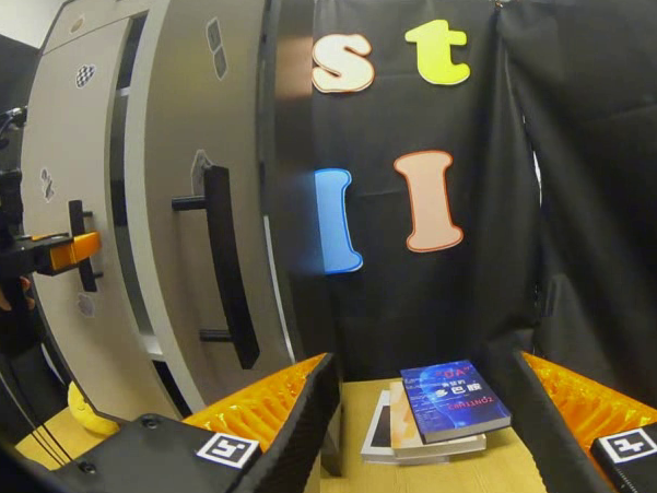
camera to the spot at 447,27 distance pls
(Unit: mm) Around 855 millimetres.
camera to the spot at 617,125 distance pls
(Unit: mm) Around 473 millimetres.
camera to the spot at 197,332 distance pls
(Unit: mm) Around 220 millimetres.
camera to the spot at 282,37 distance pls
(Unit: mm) Around 405 millimetres.
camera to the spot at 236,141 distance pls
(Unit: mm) Around 331 millimetres.
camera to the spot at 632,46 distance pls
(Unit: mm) Around 362 millimetres.
